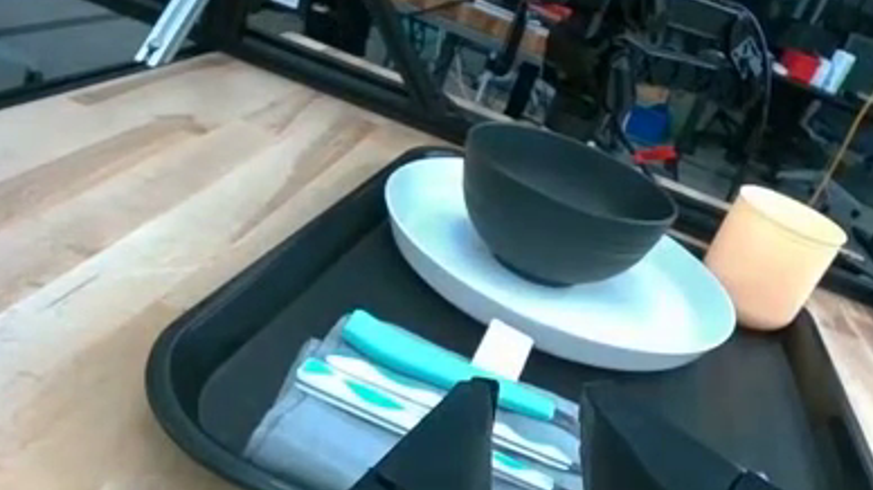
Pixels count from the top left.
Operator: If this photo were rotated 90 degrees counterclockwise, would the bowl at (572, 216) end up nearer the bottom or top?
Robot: top
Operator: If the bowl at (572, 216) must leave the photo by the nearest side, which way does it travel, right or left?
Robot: right
